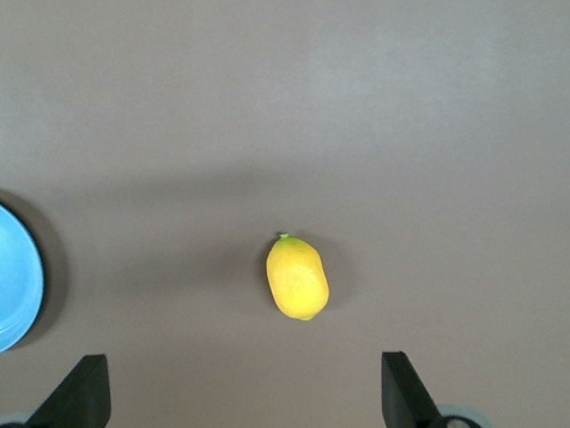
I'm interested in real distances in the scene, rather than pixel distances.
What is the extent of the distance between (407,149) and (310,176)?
0.106 metres

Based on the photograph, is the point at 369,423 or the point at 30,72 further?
the point at 369,423

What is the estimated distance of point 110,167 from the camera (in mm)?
504

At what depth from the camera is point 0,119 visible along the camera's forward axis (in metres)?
0.499

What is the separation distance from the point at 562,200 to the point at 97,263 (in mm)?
513

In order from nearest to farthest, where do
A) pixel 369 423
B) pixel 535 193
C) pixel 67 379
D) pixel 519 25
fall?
pixel 67 379
pixel 519 25
pixel 535 193
pixel 369 423

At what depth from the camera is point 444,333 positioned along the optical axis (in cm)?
52.6

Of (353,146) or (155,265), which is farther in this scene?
(155,265)

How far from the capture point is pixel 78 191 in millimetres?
511

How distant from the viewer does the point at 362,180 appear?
0.498 metres

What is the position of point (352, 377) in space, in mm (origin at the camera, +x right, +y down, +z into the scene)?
(77, 185, 539)

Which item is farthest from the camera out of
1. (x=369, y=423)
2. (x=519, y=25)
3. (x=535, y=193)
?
(x=369, y=423)

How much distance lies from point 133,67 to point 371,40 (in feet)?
0.829

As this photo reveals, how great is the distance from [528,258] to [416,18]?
282 mm

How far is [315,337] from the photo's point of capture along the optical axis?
1.747 feet

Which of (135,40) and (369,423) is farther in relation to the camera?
(369,423)

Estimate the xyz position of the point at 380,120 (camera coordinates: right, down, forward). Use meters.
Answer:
(0.100, -0.099, 0.485)

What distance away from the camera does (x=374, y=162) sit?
1.619 feet

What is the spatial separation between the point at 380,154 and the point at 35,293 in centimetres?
41.0

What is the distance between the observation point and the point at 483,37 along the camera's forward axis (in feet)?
1.526

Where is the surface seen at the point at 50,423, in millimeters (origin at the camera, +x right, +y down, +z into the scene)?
(-57, 51, 115)

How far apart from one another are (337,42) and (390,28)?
5.7cm

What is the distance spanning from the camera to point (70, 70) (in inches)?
19.14
